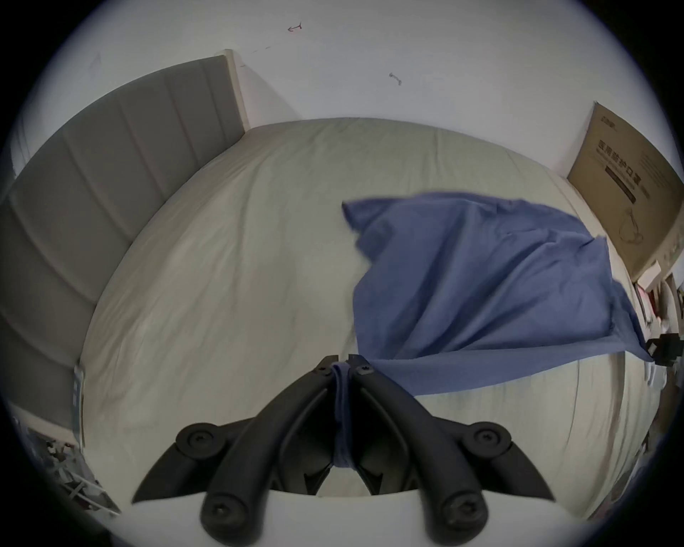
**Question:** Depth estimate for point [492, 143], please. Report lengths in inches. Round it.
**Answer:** 20 inches.

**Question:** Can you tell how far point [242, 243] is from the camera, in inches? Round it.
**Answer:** 10 inches.

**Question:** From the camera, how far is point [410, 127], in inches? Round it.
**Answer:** 21 inches.

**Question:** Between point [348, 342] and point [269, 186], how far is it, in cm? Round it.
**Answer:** 29 centimeters.

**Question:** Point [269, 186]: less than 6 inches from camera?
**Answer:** Nope.

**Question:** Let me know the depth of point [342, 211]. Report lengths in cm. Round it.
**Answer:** 27 centimeters.

